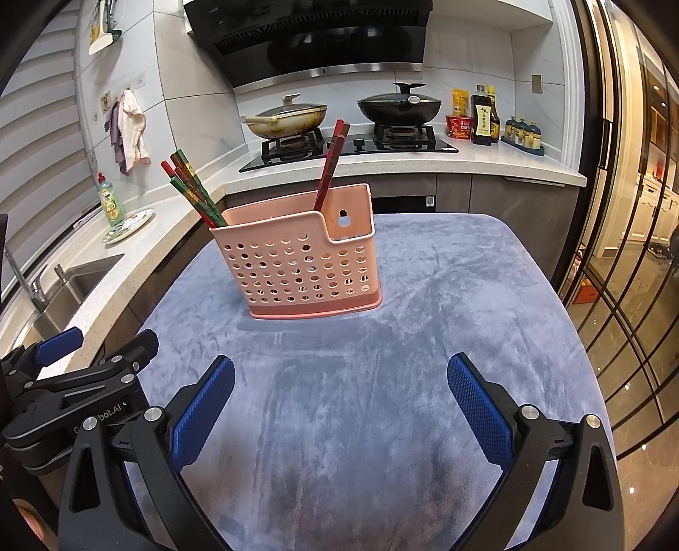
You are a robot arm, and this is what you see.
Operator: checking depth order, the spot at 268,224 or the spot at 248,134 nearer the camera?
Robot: the spot at 268,224
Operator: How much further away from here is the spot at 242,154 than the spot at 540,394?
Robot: Looks like 91.8 cm.
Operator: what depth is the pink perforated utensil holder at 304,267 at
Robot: That's 29.6 cm.
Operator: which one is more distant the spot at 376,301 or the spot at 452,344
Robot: Looks like the spot at 376,301.
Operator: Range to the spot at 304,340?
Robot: 31.4 cm, roughly.
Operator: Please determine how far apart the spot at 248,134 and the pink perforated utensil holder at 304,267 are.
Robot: It's about 122.4 cm.
